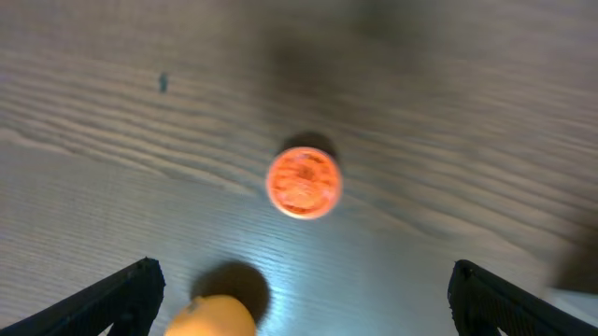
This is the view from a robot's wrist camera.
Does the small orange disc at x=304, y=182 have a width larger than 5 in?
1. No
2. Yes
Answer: 1
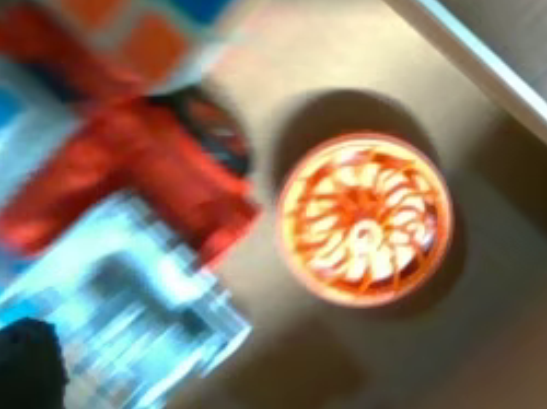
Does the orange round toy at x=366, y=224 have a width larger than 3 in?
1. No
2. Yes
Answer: 1
